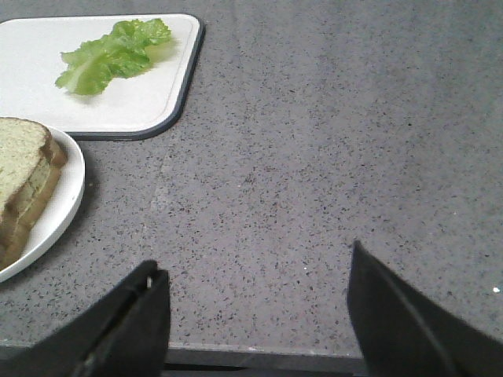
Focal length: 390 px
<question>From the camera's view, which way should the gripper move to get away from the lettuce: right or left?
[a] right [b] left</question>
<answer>a</answer>
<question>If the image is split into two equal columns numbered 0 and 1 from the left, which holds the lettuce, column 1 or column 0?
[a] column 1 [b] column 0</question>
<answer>b</answer>
